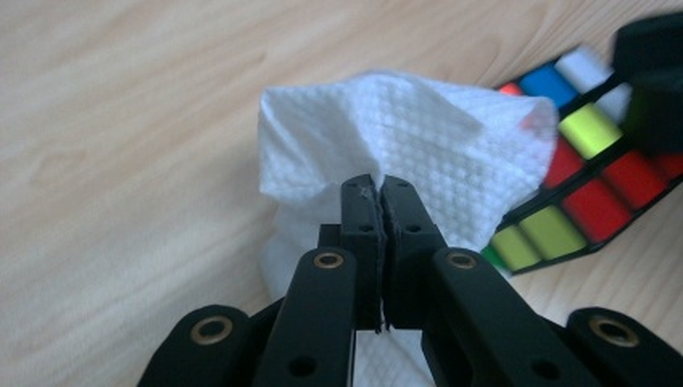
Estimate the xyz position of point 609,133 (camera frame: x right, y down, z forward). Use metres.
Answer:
(0.083, -0.019, 0.107)

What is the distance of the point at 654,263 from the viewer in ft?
0.516

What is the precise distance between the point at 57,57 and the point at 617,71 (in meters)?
0.231

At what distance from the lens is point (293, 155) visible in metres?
0.093

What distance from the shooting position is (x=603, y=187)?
0.329 feet

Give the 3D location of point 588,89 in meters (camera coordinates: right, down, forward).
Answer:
(0.080, -0.034, 0.113)

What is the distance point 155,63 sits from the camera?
165 mm

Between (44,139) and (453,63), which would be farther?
(453,63)

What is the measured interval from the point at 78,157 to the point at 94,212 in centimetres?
2.6

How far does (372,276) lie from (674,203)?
0.609ft

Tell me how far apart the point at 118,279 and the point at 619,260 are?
0.209 meters

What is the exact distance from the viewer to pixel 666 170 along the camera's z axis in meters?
0.103

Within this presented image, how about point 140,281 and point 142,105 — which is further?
point 142,105

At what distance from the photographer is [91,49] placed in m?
0.164

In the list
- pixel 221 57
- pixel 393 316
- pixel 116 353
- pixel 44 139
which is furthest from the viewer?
pixel 221 57

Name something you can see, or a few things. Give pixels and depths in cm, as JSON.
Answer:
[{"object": "white wipe", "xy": [419, 152], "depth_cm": 9.2}]

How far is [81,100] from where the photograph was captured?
0.153 metres

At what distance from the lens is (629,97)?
0.331 ft
